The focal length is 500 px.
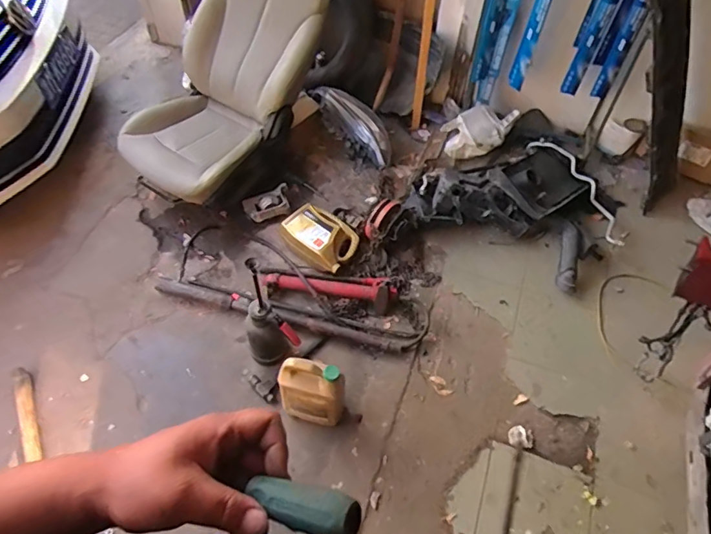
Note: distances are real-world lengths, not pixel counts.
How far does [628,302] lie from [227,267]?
1.492 m

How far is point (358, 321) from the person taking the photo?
5.838 ft

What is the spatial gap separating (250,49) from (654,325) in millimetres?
1898

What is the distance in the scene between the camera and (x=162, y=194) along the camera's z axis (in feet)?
6.641

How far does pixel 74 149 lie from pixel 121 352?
3.256ft

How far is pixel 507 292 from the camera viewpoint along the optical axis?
1880 millimetres

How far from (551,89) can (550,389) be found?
1.295m

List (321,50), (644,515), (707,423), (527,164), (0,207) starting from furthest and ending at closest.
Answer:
(321,50)
(527,164)
(0,207)
(644,515)
(707,423)

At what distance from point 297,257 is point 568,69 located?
136.2 cm

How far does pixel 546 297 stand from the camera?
1857 mm

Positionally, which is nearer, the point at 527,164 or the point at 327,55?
the point at 527,164

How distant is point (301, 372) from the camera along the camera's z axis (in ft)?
4.619

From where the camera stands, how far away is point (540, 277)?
1.897 m

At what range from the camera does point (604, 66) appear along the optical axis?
2020 mm

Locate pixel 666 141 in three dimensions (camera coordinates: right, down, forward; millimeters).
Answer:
(1201, -485, 1937)

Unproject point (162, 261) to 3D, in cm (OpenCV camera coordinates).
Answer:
(-73.6, -2.1, 189.0)

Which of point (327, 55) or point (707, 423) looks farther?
point (327, 55)

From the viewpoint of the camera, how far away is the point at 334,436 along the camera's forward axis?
1.539 m

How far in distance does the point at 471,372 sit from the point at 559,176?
97.3 cm

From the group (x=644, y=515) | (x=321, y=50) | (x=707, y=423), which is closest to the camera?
(x=707, y=423)

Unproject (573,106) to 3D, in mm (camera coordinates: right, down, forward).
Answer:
(955, -700, 2192)

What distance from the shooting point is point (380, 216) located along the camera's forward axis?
1.915 metres

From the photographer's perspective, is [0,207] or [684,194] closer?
[0,207]
